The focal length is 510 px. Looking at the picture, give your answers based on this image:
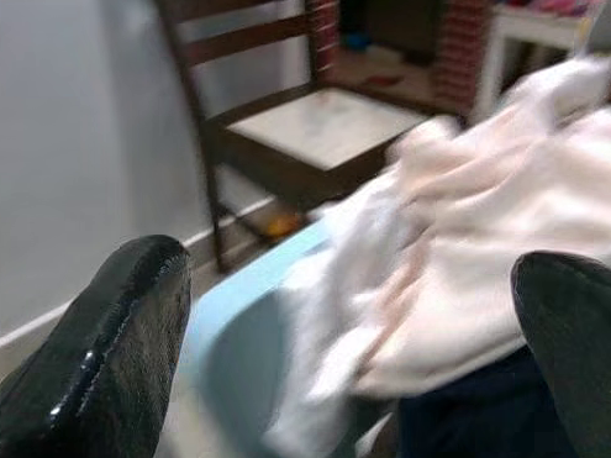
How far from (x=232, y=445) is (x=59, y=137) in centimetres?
81.3

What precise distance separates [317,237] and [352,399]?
95 millimetres

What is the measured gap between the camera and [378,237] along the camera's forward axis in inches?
11.50

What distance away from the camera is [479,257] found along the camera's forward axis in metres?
0.23

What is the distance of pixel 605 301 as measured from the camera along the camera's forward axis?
0.07 m

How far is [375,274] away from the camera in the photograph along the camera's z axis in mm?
283

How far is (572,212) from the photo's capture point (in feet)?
0.68

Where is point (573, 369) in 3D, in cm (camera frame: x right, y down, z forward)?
(4.5, 2.3, 8.1)

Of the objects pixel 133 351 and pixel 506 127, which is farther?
pixel 506 127

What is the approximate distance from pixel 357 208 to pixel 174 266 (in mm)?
229

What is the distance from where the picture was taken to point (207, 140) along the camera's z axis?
38.48 inches

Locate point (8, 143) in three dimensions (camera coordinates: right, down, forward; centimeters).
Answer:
(-51.6, -14.8, 87.4)

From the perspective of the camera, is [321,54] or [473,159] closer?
[473,159]

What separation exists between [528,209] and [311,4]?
39.89 inches

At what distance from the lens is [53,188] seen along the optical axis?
95.7 cm

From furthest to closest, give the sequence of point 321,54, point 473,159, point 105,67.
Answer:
point 321,54
point 105,67
point 473,159

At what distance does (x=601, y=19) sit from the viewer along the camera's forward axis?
0.80 m

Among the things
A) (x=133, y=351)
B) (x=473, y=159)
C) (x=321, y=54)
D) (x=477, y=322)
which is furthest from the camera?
(x=321, y=54)

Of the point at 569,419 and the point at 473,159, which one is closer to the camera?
the point at 569,419

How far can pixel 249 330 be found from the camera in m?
0.28

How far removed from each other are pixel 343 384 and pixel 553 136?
0.544 feet

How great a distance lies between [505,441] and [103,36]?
3.110 feet

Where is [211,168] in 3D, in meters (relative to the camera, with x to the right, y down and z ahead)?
(-0.195, -0.125, 1.045)
